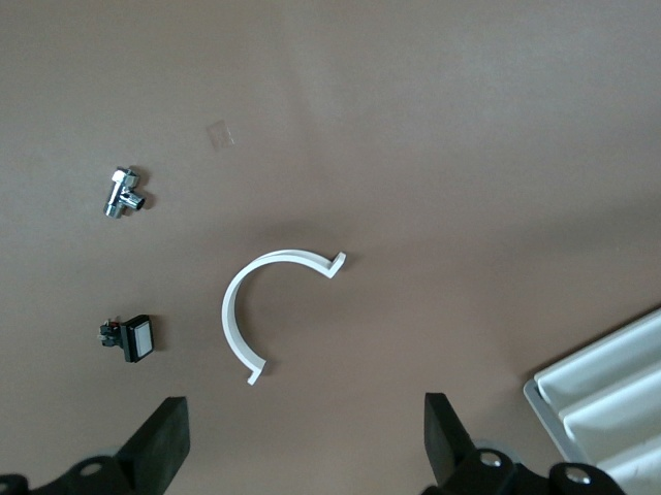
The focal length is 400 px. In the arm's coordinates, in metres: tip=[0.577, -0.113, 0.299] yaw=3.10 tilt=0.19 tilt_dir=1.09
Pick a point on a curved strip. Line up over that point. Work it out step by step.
Curved strip: pixel (229, 309)
Spot straight below the gripper: (346, 237)
Gap right in the picture ≈ -0.139 m
Gap up in the picture ≈ -0.084 m
Picture right, in the arm's axes = (cos(yaw), sin(yaw)) = (cos(3.10), sin(3.10)) = (-0.999, 0.042)
Picture up, in the arm's axes = (-sin(yaw), cos(yaw)) = (-0.042, -0.999)
Move = gap right × picture right + gap up × picture up = -0.139 × (-0.999, 0.042) + (-0.084) × (-0.042, -0.999) = (0.142, 0.078) m
New position = tip + move = (0.577, -0.113) + (0.142, 0.078) = (0.719, -0.035) m
Length of the move = √(0.142² + 0.078²) = 0.162 m
Lined up before the move (within 0.02 m)? 0.162 ≥ 0.02, so no
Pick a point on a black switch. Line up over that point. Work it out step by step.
Black switch: pixel (132, 337)
Spot straight below the gripper: (346, 237)
Gap right in the picture ≈ -0.256 m
Gap up in the picture ≈ -0.115 m
Picture right, in the arm's axes = (cos(yaw), sin(yaw)) = (cos(3.10), sin(3.10)) = (-0.999, 0.042)
Picture up, in the arm's axes = (-sin(yaw), cos(yaw)) = (-0.042, -0.999)
Move = gap right × picture right + gap up × picture up = -0.256 × (-0.999, 0.042) + (-0.115) × (-0.042, -0.999) = (0.261, 0.104) m
New position = tip + move = (0.577, -0.113) + (0.261, 0.104) = (0.838, -0.009) m
Length of the move = √(0.261² + 0.104²) = 0.281 m
Lined up before the move (within 0.02 m)? 0.281 ≥ 0.02, so no
